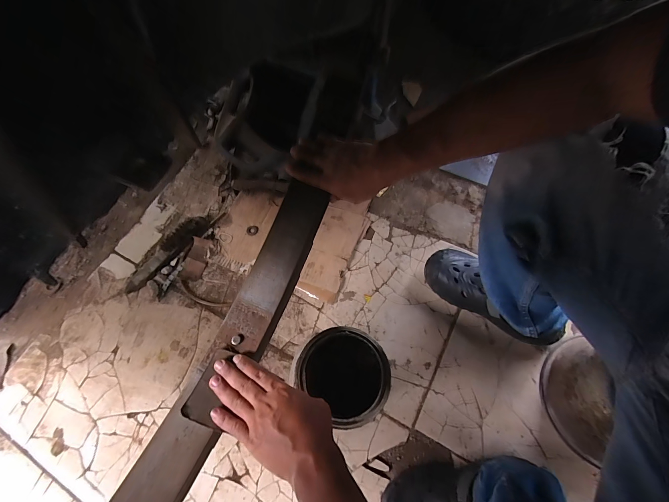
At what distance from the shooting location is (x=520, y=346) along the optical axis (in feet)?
1.978

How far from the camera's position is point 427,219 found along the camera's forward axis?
74.5 centimetres

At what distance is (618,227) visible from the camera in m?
0.290

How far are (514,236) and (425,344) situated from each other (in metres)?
0.351

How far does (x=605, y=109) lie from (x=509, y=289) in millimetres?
338

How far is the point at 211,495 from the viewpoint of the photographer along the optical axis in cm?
55.2

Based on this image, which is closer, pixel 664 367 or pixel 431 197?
pixel 664 367

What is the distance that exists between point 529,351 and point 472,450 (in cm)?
22.2

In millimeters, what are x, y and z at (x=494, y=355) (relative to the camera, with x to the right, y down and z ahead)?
(325, 214, 603)

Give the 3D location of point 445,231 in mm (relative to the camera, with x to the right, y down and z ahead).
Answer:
(272, -49, 728)

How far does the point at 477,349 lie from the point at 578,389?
16.4 cm

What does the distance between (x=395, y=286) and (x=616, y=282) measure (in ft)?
1.318

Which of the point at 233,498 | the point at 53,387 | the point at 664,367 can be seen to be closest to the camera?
the point at 664,367

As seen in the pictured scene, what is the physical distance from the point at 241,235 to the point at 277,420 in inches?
19.62

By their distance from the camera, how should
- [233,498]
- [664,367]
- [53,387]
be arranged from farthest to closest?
[53,387], [233,498], [664,367]

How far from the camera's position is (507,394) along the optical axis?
0.579 metres

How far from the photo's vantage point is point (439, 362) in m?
0.608

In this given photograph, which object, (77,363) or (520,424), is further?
(77,363)

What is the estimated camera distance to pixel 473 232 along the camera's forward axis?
719 mm

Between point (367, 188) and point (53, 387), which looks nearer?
point (367, 188)

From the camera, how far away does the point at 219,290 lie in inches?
27.64

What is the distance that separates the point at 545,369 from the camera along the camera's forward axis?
0.582 m

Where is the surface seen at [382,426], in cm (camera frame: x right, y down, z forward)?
(9.3, 34.2, 57.4)
